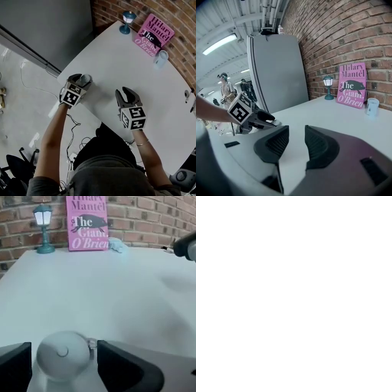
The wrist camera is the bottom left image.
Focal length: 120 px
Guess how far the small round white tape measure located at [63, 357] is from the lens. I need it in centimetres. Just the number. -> 10.1
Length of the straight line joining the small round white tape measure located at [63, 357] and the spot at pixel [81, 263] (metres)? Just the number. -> 0.274
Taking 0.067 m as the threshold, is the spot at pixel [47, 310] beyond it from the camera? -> Yes
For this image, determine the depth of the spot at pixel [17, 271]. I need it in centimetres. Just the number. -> 25.0
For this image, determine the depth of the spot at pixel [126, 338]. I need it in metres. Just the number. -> 0.145
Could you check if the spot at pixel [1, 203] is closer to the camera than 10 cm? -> No
